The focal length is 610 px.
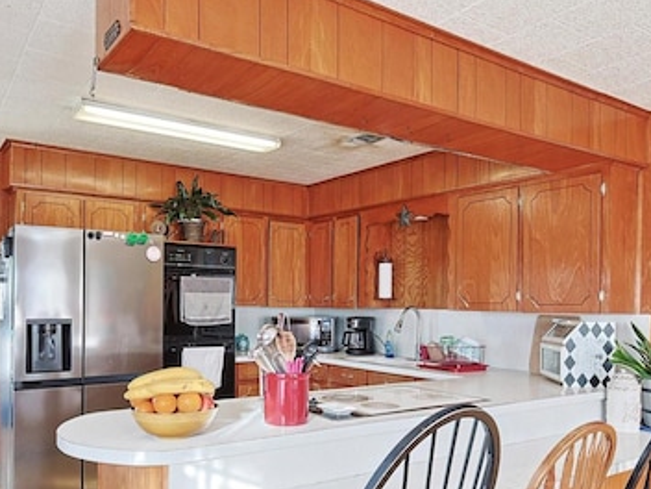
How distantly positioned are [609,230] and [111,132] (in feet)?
9.39

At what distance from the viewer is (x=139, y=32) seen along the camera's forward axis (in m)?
1.59

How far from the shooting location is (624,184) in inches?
128

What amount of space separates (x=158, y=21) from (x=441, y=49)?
1.11 meters

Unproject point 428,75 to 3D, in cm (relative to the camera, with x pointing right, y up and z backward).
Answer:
(36, 60, -226)

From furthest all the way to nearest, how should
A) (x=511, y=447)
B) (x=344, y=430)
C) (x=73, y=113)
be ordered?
(x=73, y=113), (x=511, y=447), (x=344, y=430)

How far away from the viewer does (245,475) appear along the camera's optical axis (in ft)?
5.88

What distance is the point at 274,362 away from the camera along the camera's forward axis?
1.96 m

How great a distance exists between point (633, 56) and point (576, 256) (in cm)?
111

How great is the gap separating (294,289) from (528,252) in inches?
86.2

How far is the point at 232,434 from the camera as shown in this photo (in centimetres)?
182

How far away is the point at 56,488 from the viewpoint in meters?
3.49

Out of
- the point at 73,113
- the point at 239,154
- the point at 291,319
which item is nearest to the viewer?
the point at 73,113

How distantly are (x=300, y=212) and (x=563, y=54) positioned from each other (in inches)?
118

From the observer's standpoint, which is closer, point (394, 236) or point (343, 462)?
point (343, 462)

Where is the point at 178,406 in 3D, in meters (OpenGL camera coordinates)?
(-0.43, -0.48, -1.73)

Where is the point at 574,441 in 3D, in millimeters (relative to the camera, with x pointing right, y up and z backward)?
(718, -574, -1756)

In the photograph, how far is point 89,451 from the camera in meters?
1.60

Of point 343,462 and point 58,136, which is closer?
point 343,462

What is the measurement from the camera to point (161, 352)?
396cm

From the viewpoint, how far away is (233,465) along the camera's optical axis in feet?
5.80

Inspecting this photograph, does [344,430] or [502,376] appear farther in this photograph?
[502,376]

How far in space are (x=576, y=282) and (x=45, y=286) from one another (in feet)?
9.93
